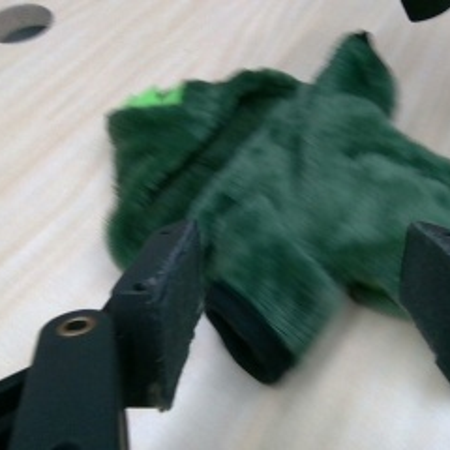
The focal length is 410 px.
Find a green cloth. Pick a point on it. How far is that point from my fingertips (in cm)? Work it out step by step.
Where the fingertips would meet: pixel (301, 252), depth ≈ 11.4 cm
Green cloth: pixel (276, 158), depth ≈ 18.2 cm
Ahead = object depth - fingertip depth = 18.2 - 11.4 = 6.8 cm
Right of the fingertips ≈ -0.5 cm
Down from the fingertips ≈ -3.7 cm
Total distance = √(ahead² + right² + down²) = √(6.8² + (-0.5)² + (-3.7)²) = 7.8 cm
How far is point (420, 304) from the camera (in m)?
0.09
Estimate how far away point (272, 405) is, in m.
0.17
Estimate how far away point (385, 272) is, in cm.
16.3
